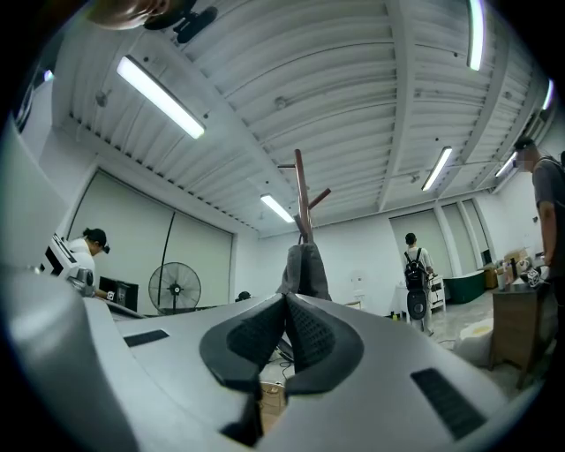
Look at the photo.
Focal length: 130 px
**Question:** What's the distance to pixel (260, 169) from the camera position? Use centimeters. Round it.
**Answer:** 262

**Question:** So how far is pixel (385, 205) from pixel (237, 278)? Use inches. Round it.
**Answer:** 222

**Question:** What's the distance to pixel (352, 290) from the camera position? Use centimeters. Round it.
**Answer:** 366

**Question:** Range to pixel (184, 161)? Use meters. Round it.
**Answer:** 2.22

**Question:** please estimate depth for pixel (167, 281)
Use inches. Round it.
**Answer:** 77

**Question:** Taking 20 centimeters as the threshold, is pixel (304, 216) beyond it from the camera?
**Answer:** Yes

